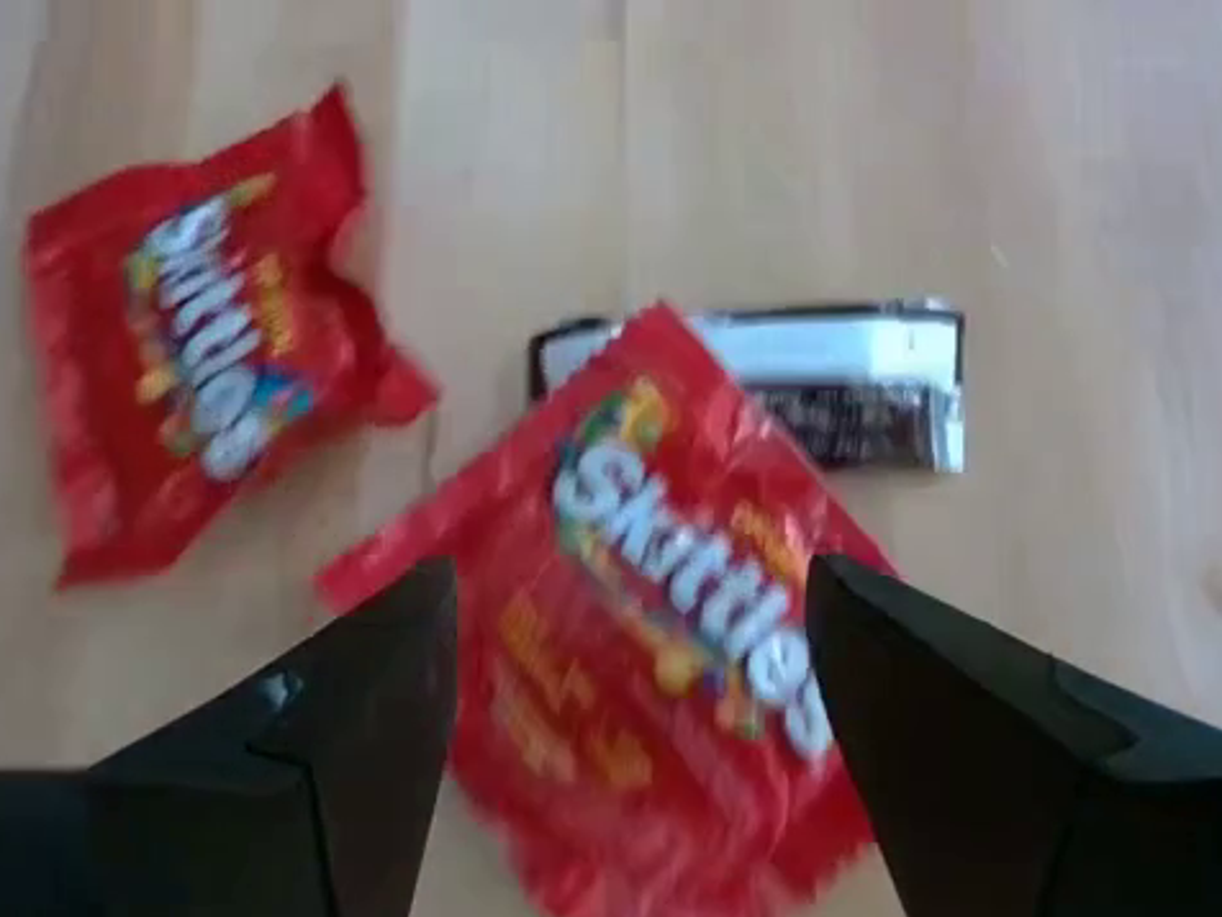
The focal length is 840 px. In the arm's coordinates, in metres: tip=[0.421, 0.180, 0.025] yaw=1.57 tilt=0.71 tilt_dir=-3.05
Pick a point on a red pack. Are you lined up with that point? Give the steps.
Red pack: pixel (655, 617)
Going straight down, the gripper lands at: (655, 621)
Error right in the picture ≈ 0.000 m
Error up in the picture ≈ 0.000 m
Picture right, in the arm's axes = (cos(yaw), sin(yaw)) = (cos(1.57), sin(1.57)) = (0.001, 1.000)
Picture up, in the arm's axes = (-sin(yaw), cos(yaw)) = (-1.000, 0.001)
Move = error right × picture right + error up × picture up = 0.000 × (0.001, 1.000) + 0.000 × (-1.000, 0.001) = (0.000, 0.000) m
Target = tip + move = (0.421, 0.180) + (0.000, 0.000) = (0.421, 0.180) m
Distance to move = √(0.000² + 0.000²) = 0.000 m
Lined up (within 0.02 m)? 0.000 < 0.02, so yes
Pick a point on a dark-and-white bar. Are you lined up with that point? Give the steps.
Dark-and-white bar: pixel (838, 386)
Going straight down, the gripper lands at: (655, 621)
Error right in the picture ≈ 0.031 m
Error up in the picture ≈ 0.037 m
Picture right, in the arm's axes = (cos(yaw), sin(yaw)) = (cos(1.57), sin(1.57)) = (0.001, 1.000)
Picture up, in the arm's axes = (-sin(yaw), cos(yaw)) = (-1.000, 0.001)
Move = error right × picture right + error up × picture up = 0.031 × (0.001, 1.000) + 0.037 × (-1.000, 0.001) = (-0.037, 0.031) m
Target = tip + move = (0.421, 0.180) + (-0.037, 0.031) = (0.384, 0.211) m
Distance to move = √((-0.037)² + 0.031²) = 0.048 m
Lined up (within 0.02 m)? 0.048 ≥ 0.02, so no
